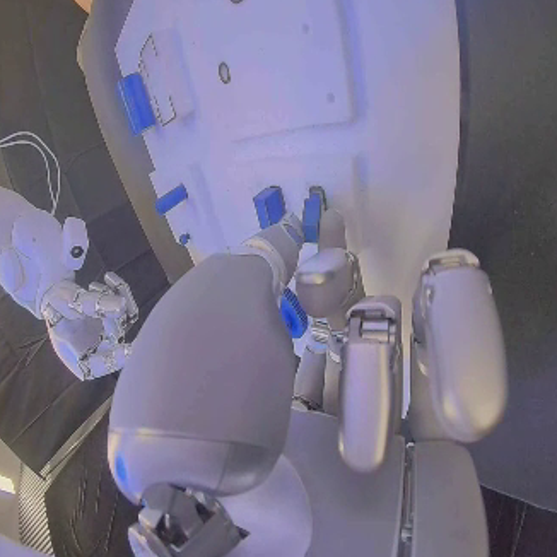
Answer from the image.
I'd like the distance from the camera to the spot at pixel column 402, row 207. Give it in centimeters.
around 11.0 cm
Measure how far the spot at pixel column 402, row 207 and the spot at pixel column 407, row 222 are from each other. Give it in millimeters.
around 8 mm
